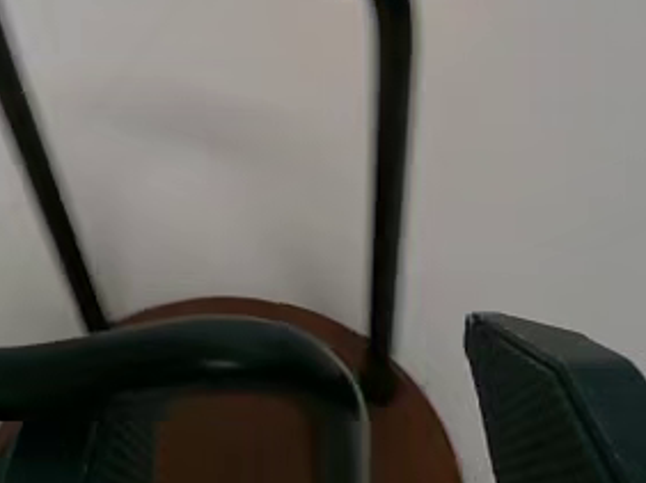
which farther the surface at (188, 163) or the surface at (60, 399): The surface at (188, 163)
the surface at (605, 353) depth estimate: 3.3 inches
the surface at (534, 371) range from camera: 3.3 inches
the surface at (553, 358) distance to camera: 3.3 inches
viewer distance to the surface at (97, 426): 2.8 inches
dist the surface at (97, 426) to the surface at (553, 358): 1.6 inches
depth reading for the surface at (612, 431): 2.9 inches
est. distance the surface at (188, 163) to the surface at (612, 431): 7.4 inches
